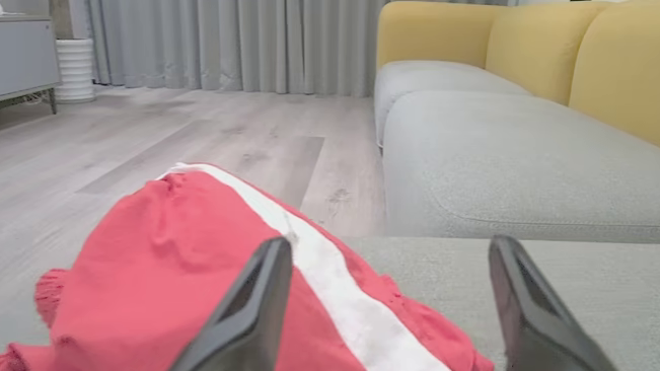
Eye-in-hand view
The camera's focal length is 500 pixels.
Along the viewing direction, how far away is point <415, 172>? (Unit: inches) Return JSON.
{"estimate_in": 34.4}
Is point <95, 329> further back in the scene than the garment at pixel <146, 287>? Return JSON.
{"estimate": false}
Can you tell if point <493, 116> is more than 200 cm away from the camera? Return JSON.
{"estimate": false}
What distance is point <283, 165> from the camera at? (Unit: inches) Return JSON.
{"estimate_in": 79.4}
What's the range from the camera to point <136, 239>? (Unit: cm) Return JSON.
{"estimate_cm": 27.9}
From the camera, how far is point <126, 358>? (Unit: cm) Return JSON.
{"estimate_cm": 19.7}
